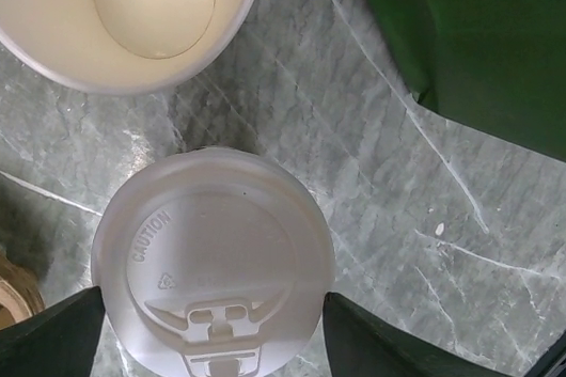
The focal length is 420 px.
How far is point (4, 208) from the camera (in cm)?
25.2
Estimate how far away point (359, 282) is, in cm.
28.0
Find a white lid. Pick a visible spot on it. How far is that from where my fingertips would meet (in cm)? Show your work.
Where the fingertips would meet: pixel (211, 299), depth: about 14.9 cm
White lid: pixel (214, 251), depth: about 14.0 cm
Ahead = object depth - fingertip depth = 14.0 - 14.9 = -0.9 cm
Right of the fingertips: about 0.1 cm
Down from the fingertips: about -1.7 cm
Total distance = sqrt(ahead^2 + right^2 + down^2) = sqrt((-0.9)^2 + 0.1^2 + (-1.7)^2) = 1.9 cm
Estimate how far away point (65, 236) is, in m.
0.260
